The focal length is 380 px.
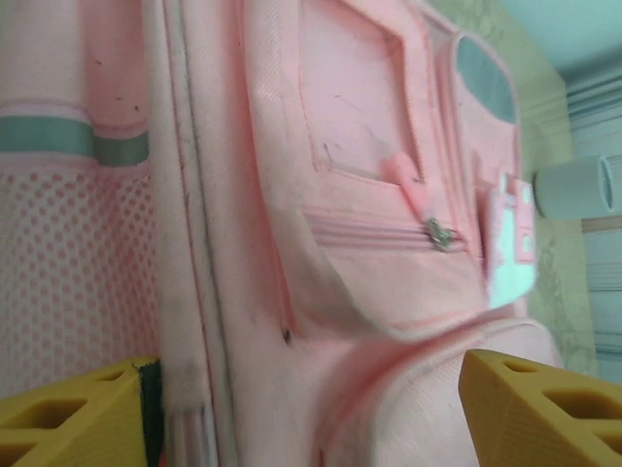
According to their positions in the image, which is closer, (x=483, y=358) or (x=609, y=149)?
(x=483, y=358)

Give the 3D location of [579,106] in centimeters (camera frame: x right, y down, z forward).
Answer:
(53.4, -24.9, 73.9)

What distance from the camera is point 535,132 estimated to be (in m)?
0.545

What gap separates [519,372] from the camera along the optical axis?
0.253ft

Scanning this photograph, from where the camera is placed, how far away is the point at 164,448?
84mm

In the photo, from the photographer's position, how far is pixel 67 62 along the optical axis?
3.65 inches

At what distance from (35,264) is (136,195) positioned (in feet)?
0.090

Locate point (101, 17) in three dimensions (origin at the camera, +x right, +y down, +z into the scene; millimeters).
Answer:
(-55, -58, 101)

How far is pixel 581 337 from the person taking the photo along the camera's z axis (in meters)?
0.571

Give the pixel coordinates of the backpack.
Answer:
[369, 244]

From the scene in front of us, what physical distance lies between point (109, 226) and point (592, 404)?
0.110m

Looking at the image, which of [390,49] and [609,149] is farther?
[609,149]

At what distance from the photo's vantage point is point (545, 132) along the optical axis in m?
0.583

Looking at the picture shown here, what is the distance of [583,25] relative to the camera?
2.135ft

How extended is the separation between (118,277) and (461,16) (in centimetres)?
46.6

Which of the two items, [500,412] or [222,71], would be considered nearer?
[500,412]

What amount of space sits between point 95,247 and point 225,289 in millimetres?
33

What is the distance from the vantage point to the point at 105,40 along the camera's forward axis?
101 mm
